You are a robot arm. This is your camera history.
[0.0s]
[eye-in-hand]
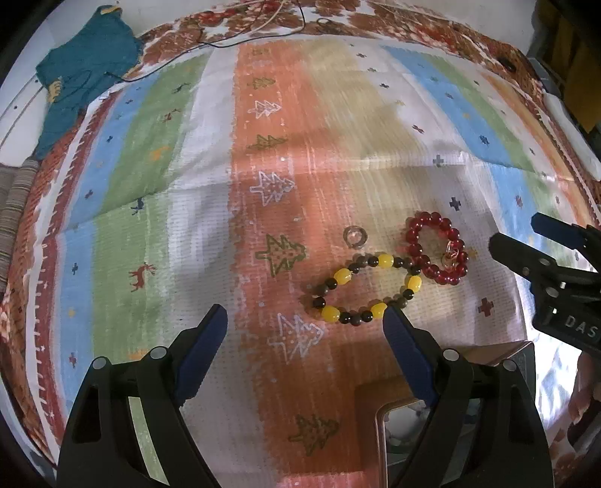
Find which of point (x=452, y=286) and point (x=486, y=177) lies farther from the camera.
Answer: point (x=486, y=177)
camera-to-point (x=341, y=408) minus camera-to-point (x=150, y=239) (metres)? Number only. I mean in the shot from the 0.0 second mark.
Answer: -0.043
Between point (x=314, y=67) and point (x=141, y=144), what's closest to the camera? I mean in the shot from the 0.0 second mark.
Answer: point (x=141, y=144)
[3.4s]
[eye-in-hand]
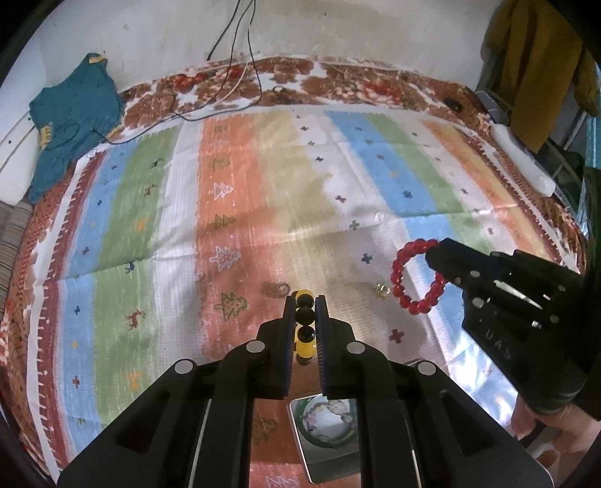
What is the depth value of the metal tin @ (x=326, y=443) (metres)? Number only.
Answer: 0.185
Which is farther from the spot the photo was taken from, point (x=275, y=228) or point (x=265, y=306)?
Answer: point (x=275, y=228)
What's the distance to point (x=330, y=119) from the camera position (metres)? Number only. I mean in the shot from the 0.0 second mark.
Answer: 0.249
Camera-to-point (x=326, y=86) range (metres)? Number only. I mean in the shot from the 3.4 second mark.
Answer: 0.632
